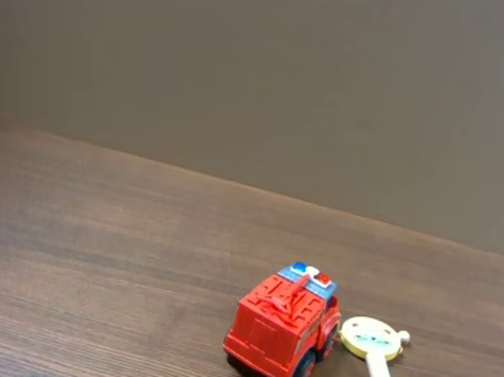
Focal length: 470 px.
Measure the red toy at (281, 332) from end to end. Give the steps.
Actual size ≈ 8.3 cm
Opposite edges: (262, 374), (312, 268)
Size in pixels = √((312 - 262)² + (374 - 268)²) = 117 px
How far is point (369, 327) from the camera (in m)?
0.405
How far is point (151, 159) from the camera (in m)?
0.631
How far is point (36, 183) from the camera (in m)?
0.506
